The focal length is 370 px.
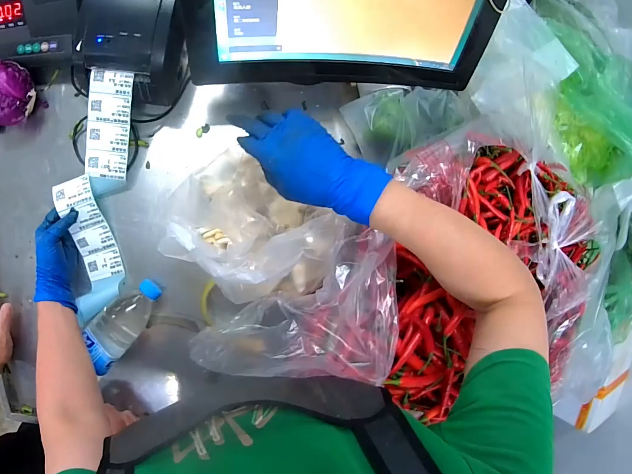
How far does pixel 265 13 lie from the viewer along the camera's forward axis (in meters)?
0.36

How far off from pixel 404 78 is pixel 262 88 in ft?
0.72

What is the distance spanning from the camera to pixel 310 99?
0.55 m

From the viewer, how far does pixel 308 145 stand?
360 mm

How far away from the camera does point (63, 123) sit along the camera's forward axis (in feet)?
1.49

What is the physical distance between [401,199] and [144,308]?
1.254 feet

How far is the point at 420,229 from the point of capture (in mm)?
339

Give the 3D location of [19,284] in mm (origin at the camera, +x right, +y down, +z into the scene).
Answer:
(-468, 80, 447)

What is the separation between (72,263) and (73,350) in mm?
147

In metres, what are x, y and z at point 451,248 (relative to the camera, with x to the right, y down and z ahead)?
(0.129, 0.010, 0.330)

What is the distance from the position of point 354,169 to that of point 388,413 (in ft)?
0.72

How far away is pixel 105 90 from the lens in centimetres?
39.8

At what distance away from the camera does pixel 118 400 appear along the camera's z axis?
0.51 meters

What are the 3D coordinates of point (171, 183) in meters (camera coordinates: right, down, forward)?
(-0.206, -0.079, 0.500)

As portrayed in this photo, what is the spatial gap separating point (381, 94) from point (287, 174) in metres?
0.23

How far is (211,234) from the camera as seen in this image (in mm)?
409

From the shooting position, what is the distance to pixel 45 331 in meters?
0.36
